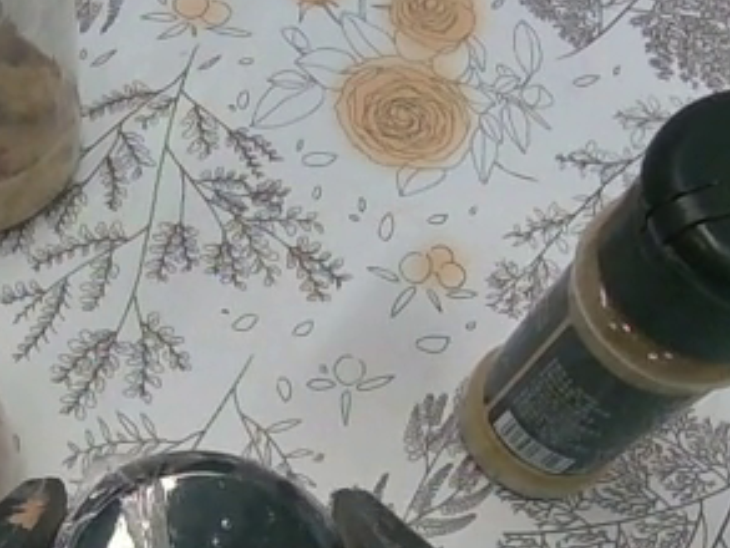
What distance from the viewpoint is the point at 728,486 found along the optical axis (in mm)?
258

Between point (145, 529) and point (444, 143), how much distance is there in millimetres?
196

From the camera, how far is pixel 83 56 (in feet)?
0.926

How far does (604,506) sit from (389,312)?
72 mm

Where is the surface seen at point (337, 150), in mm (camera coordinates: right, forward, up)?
(-8, 284, 34)

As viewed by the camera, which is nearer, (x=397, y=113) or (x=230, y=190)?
(x=230, y=190)

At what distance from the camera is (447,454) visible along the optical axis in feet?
0.805

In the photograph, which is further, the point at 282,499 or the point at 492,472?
the point at 492,472

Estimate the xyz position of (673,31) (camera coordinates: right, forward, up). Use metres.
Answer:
(0.094, 0.334, 0.074)

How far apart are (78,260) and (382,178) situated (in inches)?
3.46

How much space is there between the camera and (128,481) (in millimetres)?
120

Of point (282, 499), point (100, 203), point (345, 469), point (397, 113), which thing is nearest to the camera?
point (282, 499)

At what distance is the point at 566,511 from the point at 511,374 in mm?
47

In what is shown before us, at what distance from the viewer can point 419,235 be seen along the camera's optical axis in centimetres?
27.6

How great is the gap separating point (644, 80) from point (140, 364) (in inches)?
7.07

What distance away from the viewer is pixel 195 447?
23.2 cm

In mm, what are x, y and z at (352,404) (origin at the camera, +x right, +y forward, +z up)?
(-3, 246, -33)

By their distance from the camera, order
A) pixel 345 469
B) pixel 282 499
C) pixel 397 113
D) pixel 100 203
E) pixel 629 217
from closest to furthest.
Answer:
pixel 282 499 < pixel 629 217 < pixel 345 469 < pixel 100 203 < pixel 397 113

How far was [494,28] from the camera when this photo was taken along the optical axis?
1.047 ft

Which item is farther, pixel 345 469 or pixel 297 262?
pixel 297 262

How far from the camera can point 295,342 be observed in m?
0.251

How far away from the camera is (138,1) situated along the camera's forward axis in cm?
29.6
